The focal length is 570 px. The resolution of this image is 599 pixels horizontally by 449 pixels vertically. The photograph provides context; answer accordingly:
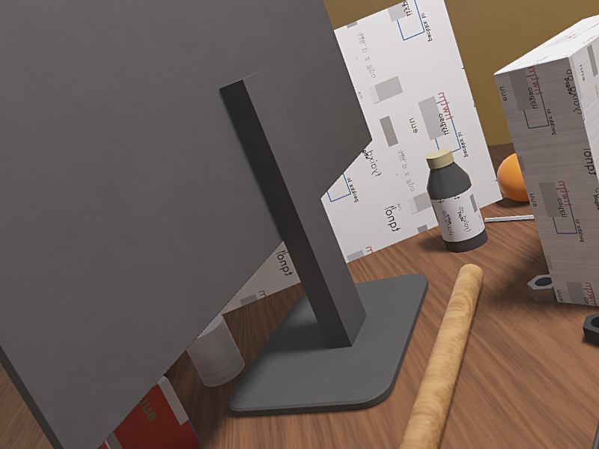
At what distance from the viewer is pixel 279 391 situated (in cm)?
52.8

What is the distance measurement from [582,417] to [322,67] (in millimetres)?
485

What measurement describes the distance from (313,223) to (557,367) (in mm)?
237

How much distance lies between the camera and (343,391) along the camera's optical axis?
0.490m

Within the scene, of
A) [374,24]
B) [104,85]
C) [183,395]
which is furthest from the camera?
[374,24]

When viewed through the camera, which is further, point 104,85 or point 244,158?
point 244,158

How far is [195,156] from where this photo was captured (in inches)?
17.50

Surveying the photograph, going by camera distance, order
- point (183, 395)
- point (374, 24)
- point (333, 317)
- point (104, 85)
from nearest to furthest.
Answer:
point (104, 85)
point (333, 317)
point (183, 395)
point (374, 24)

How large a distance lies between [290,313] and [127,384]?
349 mm

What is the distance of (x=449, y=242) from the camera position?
2.234 feet

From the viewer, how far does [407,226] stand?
3.694 feet

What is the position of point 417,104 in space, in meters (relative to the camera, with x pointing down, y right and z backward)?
(-0.224, 0.220, -1.066)

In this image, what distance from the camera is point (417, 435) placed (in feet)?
1.260

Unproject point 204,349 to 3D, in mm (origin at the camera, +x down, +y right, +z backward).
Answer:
(129, -98, -590)

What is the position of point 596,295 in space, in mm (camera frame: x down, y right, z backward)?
(60, 248, -478)

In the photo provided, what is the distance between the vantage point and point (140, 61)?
0.411m

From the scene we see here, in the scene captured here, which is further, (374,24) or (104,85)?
(374,24)

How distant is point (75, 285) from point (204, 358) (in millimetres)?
292

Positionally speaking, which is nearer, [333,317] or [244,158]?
[244,158]

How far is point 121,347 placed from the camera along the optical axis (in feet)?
1.123

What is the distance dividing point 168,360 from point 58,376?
0.084 meters

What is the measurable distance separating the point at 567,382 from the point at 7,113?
0.406 meters

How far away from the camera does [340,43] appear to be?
3.356 feet
